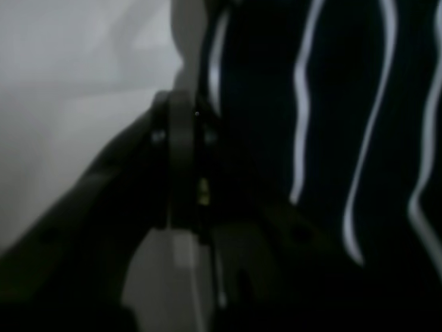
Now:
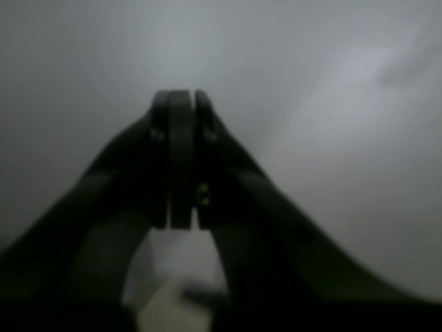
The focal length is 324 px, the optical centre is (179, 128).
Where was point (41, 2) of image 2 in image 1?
out of view
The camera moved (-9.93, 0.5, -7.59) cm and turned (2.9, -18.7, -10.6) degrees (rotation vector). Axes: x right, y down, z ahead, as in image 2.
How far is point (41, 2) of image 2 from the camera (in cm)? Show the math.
Same point in image 1: out of view, so can't triangulate
Depth by eye ≈ 23.5 cm
